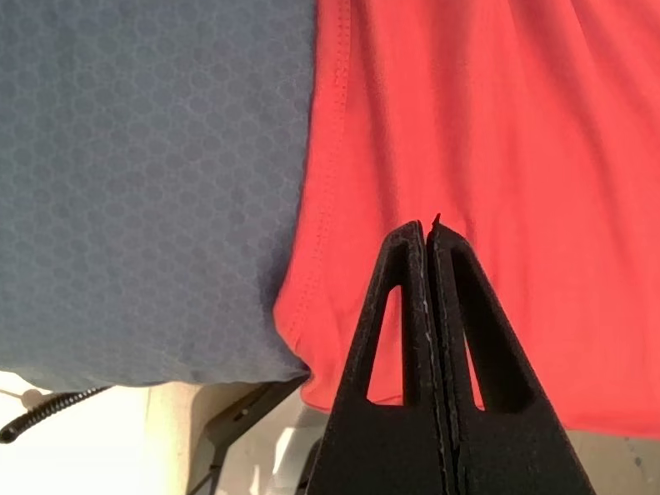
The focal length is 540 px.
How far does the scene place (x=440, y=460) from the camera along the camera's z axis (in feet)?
0.25

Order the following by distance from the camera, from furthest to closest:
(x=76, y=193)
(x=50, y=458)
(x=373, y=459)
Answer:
(x=50, y=458), (x=76, y=193), (x=373, y=459)

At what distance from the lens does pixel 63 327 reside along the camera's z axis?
211 mm

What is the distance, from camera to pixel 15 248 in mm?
196

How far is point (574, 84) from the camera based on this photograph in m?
0.24

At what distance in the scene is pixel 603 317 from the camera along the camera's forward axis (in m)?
0.26

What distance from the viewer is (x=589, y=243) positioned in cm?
25.3

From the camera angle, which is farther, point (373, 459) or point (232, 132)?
point (232, 132)

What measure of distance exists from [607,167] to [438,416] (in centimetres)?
21.1

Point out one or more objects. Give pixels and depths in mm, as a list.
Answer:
- blue sheet (77, 162): 192 mm
- garment (592, 162): 246 mm

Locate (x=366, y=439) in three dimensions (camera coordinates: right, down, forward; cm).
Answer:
(0.5, 2.8, 7.9)

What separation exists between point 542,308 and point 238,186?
0.501 feet

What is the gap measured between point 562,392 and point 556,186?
0.358ft

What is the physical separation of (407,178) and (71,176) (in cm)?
12.1

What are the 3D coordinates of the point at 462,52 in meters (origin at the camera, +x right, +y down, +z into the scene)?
(0.053, -0.078, 0.215)

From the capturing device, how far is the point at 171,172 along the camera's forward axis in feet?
0.65

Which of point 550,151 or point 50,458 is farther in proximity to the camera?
point 50,458

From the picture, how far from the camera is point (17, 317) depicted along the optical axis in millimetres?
205
